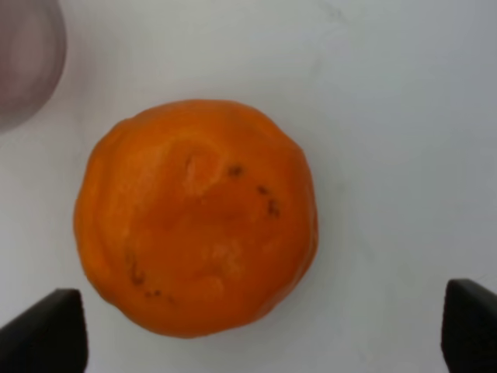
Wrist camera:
To line up with the fruit, the gripper must shift left.
